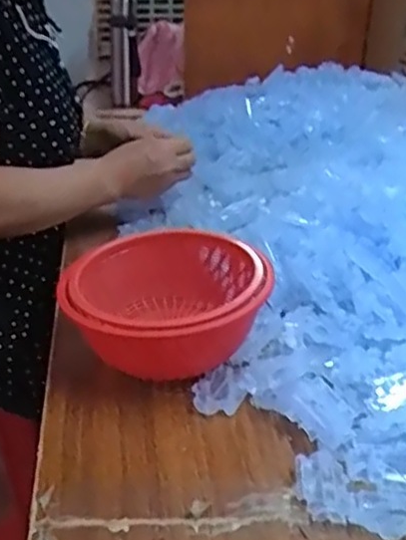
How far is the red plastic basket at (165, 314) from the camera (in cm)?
68.4
